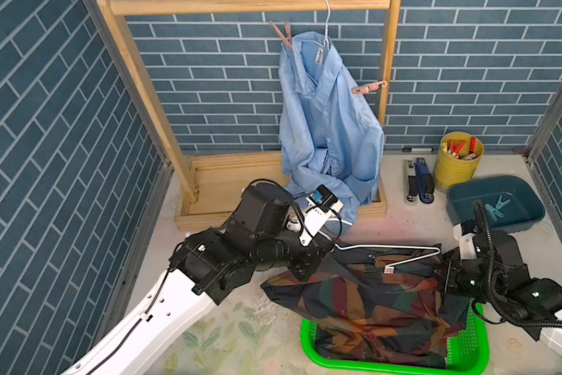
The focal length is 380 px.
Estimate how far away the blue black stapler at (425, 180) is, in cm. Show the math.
Opposite edges: (421, 157), (429, 203)
True size: about 14.4 cm
Apparent size = sqrt((429 - 421)^2 + (203 - 157)^2) = 47 px
Depth = focal length * true size / apparent size = 380 * 14.4 / 47 = 116.4 cm
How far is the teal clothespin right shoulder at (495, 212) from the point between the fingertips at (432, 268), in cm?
36.7
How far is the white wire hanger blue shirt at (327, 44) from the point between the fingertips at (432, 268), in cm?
51.7
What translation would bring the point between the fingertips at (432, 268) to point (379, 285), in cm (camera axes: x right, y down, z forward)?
-12.1, 2.1, -5.4
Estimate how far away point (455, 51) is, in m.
1.004
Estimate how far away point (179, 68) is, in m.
1.034
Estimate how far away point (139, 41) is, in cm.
97.0
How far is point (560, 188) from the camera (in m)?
1.139
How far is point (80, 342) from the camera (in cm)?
85.2
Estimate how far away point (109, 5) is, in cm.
67.8
